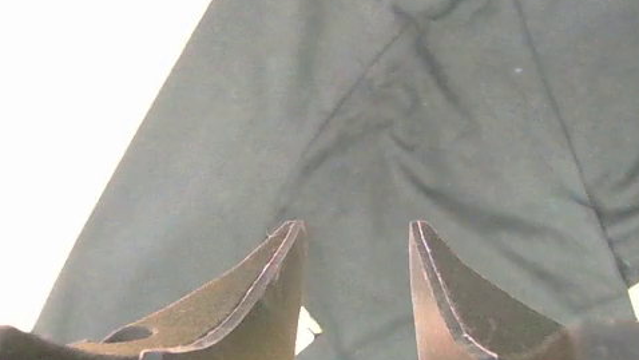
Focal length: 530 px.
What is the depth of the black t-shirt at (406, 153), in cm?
31.2
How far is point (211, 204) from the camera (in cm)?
35.3
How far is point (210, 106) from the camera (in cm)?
33.0
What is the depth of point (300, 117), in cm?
31.8
